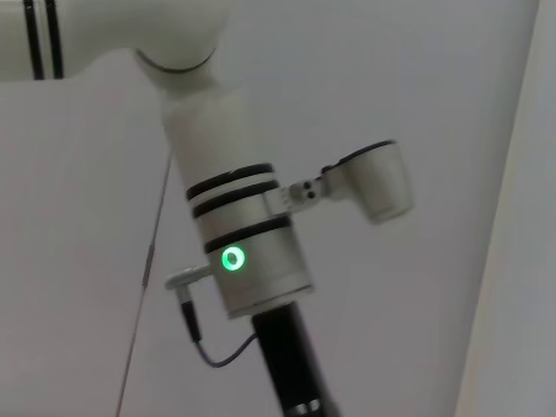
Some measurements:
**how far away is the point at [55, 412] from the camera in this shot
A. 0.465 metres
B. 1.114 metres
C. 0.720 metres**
C

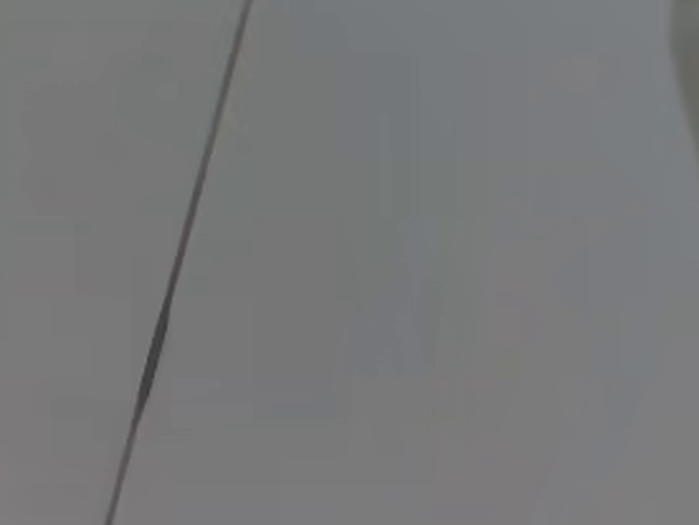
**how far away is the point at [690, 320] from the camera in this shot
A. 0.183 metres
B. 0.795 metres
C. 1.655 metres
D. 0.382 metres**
B

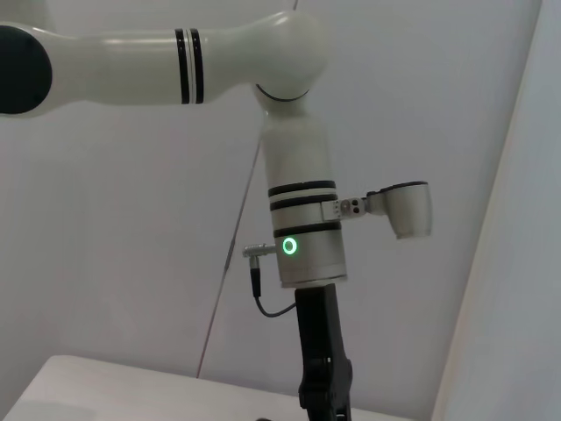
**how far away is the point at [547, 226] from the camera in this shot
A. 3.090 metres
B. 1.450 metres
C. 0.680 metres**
C

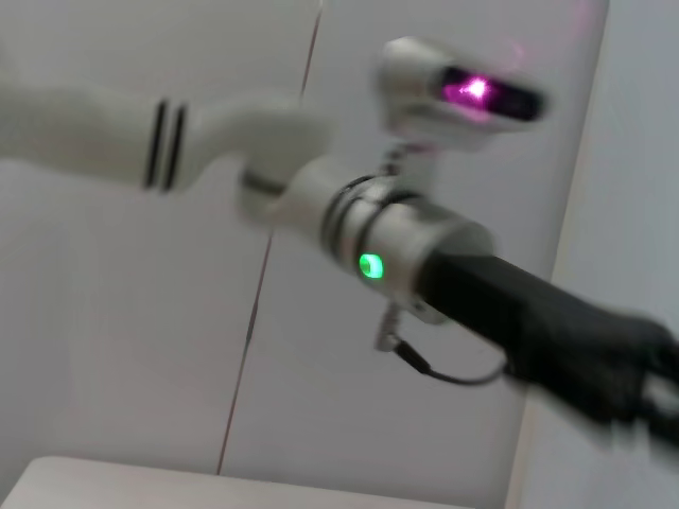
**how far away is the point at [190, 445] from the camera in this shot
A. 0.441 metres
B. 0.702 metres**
B

